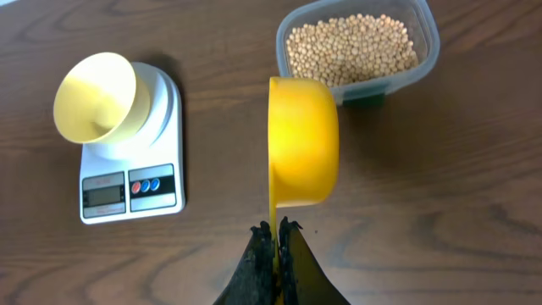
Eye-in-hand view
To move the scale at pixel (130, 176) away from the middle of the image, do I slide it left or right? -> left
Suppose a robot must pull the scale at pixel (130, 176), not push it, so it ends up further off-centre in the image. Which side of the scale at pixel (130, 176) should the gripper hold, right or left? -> left
